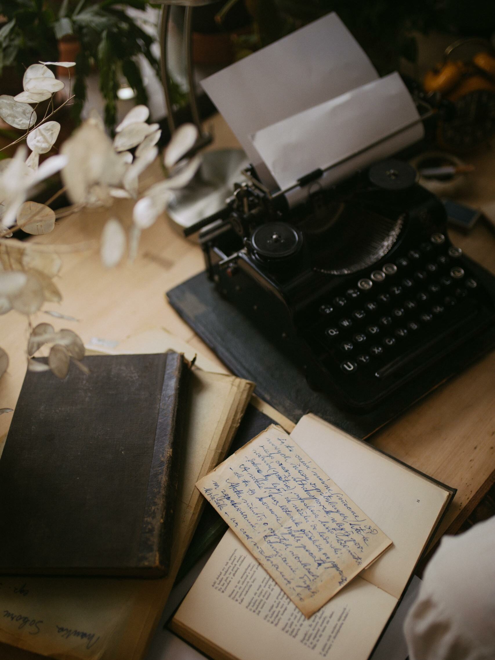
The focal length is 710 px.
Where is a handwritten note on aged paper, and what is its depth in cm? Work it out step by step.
Position in the image: (293, 518)
Edges: (233, 454), (350, 579)
Span in pixels = sqrt((350 - 233)^2 + (579 - 454)^2) = 171 px
Physical span: about 14.3 cm
Depth = focal length * physical span / span in pixels = 710 * 14.3 / 171 = 59.4 cm
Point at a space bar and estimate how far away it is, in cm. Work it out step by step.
Position in the image: (429, 346)
Edges: (377, 377), (478, 311)
Span in pixels = sqrt((478 - 377)^2 + (377 - 311)^2) = 121 px
Physical span: about 11.6 cm
Depth = focal length * physical span / span in pixels = 710 * 11.6 / 121 = 68.1 cm
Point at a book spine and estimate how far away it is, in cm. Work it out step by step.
Position in the image: (165, 468)
Edges: (151, 575), (179, 354)
Span in pixels = sqrt((179 - 151)^2 + (575 - 354)^2) = 223 px
Physical span: about 18.6 cm
Depth = focal length * physical span / span in pixels = 710 * 18.6 / 223 = 59.2 cm
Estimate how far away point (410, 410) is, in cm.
69.0
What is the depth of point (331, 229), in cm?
77.3
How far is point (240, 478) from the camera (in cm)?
61.8
